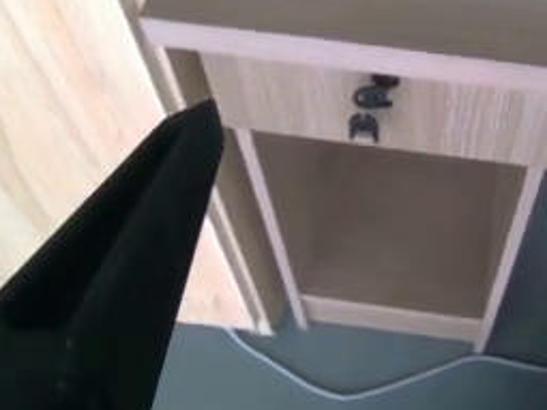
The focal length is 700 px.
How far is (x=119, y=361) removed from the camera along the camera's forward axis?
0.100 metres

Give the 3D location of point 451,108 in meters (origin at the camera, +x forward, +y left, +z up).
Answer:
(0.520, -0.136, 0.072)

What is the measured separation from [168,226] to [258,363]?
1025 mm

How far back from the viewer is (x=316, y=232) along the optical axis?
1.026 m

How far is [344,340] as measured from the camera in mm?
1107

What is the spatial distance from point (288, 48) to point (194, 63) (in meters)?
0.115

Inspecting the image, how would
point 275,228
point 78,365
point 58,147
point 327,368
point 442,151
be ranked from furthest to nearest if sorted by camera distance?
point 327,368 > point 275,228 > point 58,147 > point 442,151 > point 78,365

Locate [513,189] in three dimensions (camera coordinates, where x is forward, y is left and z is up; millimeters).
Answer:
(700, -250, 13)

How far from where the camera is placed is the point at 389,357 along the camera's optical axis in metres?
1.081

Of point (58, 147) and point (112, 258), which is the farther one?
point (58, 147)

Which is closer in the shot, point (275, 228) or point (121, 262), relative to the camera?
point (121, 262)

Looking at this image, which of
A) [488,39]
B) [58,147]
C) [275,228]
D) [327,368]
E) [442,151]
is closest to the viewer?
[488,39]

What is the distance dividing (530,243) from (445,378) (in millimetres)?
274

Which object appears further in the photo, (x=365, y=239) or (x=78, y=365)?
(x=365, y=239)

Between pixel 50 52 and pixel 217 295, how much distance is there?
0.455 meters

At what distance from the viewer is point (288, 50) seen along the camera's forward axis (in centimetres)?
48.7

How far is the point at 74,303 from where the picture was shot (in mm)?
99

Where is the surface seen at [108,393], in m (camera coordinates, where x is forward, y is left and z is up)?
(0.097, 0.020, -0.024)

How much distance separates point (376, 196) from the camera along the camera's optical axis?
106.2 cm

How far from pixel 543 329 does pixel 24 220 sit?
2.428 ft

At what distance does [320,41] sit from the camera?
1.556 feet

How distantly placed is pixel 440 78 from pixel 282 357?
0.721 m

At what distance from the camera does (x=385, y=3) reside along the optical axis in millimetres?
486
